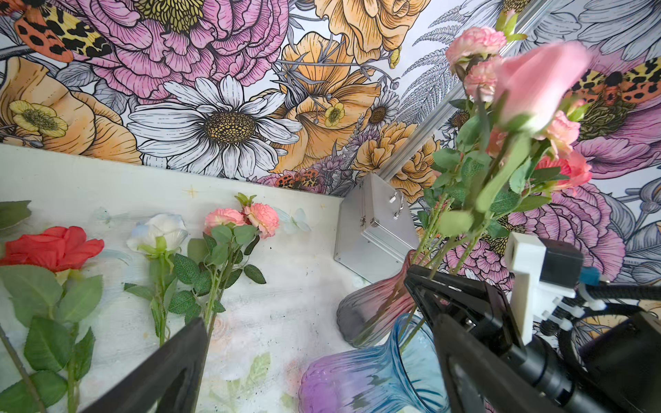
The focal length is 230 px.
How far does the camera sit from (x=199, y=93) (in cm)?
43.3

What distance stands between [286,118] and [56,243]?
0.427m

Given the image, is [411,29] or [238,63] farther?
[411,29]

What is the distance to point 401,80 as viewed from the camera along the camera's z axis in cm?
60.8

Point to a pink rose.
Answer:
[536, 81]

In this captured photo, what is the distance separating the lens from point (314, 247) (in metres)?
0.616

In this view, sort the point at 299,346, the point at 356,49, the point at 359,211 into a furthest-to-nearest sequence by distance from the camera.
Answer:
the point at 359,211, the point at 356,49, the point at 299,346

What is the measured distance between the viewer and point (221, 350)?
350mm

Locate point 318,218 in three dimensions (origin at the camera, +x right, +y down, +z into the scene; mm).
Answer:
(-14, 53, 707)

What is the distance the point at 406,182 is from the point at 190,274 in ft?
2.323

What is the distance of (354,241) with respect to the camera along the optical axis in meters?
0.584

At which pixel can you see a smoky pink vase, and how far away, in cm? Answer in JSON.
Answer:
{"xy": [376, 314], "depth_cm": 45.0}

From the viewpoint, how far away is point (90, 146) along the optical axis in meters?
0.425

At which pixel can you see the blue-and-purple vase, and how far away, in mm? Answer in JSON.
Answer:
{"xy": [357, 379], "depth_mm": 301}

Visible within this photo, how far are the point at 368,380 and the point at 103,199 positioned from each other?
489 mm

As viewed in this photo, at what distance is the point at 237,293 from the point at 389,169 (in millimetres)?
652

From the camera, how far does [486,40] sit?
1.053ft

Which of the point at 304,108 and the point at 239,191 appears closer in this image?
the point at 304,108

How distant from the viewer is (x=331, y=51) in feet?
1.572

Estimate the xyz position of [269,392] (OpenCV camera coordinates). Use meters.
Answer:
(-0.082, 0.273, 0.351)
